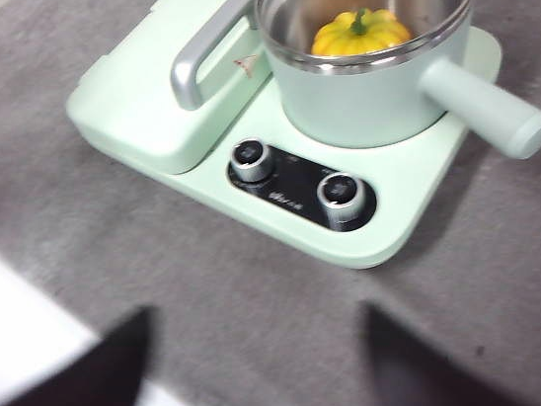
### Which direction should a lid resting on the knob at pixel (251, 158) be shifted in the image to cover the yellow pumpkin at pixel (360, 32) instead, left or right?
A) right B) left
A

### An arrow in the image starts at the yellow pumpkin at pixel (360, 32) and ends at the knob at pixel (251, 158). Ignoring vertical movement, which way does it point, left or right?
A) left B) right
A

